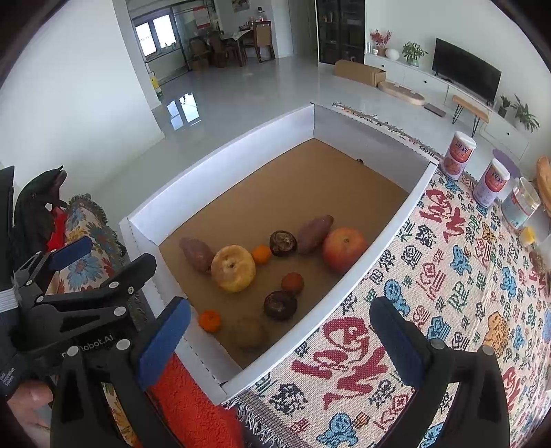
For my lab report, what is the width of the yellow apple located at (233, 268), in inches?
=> 2.5 inches
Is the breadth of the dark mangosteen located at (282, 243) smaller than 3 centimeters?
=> No
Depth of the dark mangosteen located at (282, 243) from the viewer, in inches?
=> 12.5 inches
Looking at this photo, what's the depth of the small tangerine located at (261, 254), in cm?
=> 30.9 centimeters
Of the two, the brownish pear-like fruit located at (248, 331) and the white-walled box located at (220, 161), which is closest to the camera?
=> The brownish pear-like fruit
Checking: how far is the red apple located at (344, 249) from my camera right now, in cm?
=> 27.3 centimeters
